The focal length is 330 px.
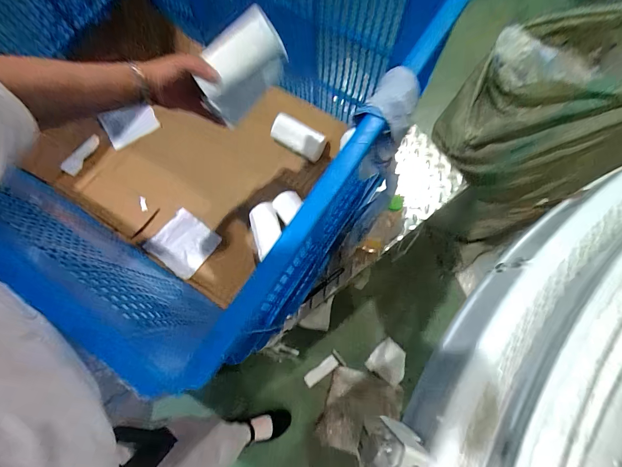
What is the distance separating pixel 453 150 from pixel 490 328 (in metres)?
0.63

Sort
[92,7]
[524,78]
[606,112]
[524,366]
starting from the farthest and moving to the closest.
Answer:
1. [524,78]
2. [606,112]
3. [524,366]
4. [92,7]

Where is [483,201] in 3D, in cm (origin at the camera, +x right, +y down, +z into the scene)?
(46.6, -8.7, 89.0)

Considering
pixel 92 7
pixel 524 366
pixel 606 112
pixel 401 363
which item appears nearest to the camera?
pixel 92 7

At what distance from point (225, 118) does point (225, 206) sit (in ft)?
1.42

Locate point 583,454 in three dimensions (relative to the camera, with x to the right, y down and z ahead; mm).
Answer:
(299, 243, 361)

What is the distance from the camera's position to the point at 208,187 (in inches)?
35.75

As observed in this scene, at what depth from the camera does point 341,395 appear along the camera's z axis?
112.0 cm

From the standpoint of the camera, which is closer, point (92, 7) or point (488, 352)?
point (92, 7)

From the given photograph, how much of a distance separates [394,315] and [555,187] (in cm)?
63.7

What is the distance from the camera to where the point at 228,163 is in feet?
2.80

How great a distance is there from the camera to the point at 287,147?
792mm

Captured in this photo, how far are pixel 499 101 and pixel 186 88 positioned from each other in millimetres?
665

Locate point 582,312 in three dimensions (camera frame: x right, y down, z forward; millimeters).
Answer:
(331, 96, 401)

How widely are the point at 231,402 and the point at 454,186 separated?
0.99 metres

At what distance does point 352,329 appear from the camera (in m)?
1.17

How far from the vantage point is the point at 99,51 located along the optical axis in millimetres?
373

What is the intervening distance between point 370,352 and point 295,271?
821 millimetres

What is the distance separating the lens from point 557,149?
646mm

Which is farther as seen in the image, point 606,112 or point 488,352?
point 606,112

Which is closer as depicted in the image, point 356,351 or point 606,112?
point 606,112

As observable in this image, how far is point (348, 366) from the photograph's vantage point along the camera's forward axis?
45.40 inches

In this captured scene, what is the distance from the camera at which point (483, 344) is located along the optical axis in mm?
395
